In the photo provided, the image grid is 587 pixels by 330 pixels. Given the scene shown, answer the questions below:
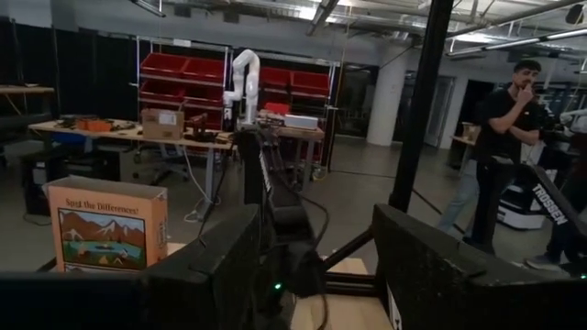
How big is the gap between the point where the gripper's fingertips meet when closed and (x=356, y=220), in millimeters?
3263

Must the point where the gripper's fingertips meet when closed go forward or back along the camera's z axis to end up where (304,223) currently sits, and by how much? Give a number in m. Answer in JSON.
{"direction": "forward", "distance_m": 0.427}

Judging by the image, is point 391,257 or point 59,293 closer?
point 59,293

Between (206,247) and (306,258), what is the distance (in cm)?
41.3

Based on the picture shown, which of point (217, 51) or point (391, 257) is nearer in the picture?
point (391, 257)

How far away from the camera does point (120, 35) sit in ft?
14.899

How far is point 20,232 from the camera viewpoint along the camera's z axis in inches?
93.06

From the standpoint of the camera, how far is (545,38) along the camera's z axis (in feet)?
15.067

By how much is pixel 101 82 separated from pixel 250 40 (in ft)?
7.870

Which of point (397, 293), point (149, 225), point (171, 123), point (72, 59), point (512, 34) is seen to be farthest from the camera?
point (512, 34)

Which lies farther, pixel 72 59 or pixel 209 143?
pixel 72 59

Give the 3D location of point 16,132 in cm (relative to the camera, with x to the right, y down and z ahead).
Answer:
(-314.7, -40.0, 331.1)

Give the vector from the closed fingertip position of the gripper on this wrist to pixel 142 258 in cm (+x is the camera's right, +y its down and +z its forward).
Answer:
(-30.4, 15.4, 45.7)

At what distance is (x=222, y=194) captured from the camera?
3512 mm

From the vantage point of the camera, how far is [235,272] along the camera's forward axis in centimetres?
7.4

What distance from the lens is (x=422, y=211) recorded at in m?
3.875

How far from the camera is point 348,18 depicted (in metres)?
5.046

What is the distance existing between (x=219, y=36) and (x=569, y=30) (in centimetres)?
534.9

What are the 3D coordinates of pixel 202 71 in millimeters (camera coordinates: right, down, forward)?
(-1449, -1507, 4601)

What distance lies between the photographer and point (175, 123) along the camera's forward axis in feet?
9.251

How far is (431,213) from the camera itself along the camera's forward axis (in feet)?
12.642

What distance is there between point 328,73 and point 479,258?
206.88 inches

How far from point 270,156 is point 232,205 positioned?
2.788m

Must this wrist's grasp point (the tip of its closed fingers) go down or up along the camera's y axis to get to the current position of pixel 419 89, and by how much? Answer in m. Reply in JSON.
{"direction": "up", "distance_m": 0.194}

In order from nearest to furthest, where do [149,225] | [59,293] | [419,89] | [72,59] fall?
[59,293] → [149,225] → [419,89] → [72,59]

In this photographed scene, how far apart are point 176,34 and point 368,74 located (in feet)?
11.076

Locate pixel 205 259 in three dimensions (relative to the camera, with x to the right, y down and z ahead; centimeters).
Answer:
(-1.9, 2.0, 6.4)
